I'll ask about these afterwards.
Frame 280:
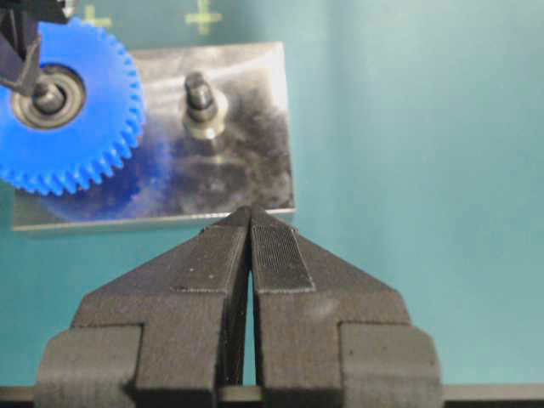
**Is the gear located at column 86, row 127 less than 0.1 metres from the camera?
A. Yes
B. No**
B. No

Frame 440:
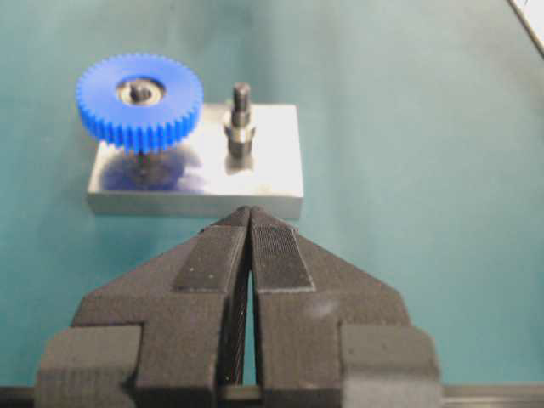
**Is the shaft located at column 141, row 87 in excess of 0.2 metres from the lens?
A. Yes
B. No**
A. Yes

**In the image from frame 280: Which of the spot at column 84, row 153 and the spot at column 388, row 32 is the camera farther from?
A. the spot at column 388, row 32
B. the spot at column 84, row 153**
A. the spot at column 388, row 32

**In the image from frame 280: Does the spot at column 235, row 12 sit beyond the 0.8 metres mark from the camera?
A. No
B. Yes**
A. No

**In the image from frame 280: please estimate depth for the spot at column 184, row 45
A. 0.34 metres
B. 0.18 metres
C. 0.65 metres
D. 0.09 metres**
A. 0.34 metres

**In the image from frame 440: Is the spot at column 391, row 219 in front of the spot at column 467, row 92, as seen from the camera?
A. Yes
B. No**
A. Yes

